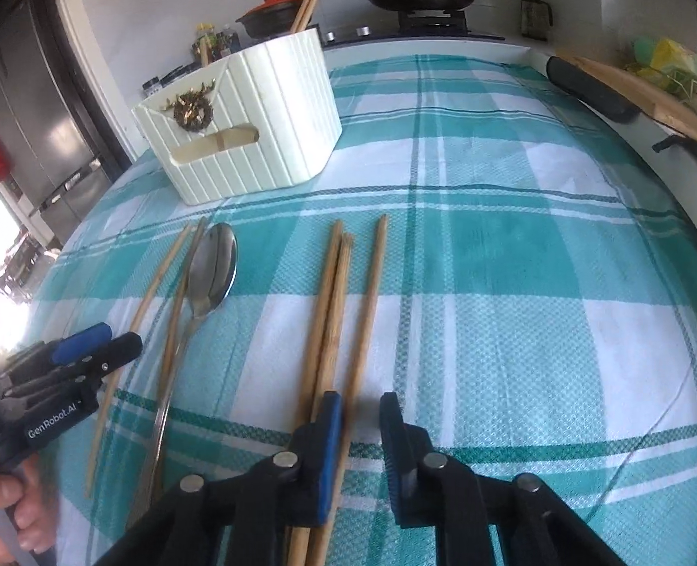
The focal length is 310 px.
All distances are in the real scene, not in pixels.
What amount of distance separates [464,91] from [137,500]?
524 millimetres

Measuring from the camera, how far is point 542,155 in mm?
214

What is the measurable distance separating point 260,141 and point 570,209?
0.232 m

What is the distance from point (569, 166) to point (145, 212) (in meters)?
0.449

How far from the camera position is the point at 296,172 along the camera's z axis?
23.9cm

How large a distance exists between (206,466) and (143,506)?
4.9 centimetres

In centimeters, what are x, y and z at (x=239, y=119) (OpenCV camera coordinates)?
(-8.2, -12.6, 19.8)

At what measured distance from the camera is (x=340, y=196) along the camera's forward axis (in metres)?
0.220

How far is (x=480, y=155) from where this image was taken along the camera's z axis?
0.225 m

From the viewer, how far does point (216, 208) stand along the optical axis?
25.6cm

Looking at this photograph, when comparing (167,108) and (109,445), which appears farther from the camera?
(167,108)

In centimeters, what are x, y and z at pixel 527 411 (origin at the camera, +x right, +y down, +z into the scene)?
(7.4, 5.1, 10.3)

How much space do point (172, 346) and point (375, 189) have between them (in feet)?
0.573

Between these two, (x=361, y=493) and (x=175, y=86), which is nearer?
(x=361, y=493)

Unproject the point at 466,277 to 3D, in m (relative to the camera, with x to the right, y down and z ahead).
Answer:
(0.062, -0.004, 0.153)

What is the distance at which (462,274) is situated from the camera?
15.5cm

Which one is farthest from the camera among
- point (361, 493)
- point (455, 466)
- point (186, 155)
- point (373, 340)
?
point (186, 155)

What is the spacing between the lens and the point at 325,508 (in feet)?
0.200

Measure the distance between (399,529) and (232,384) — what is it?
10.5 centimetres

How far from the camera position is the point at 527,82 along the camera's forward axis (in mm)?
377

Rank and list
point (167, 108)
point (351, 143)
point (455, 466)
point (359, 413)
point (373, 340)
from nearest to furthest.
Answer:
point (455, 466), point (359, 413), point (373, 340), point (167, 108), point (351, 143)

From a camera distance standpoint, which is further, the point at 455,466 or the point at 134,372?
the point at 134,372

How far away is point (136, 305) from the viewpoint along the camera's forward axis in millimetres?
203
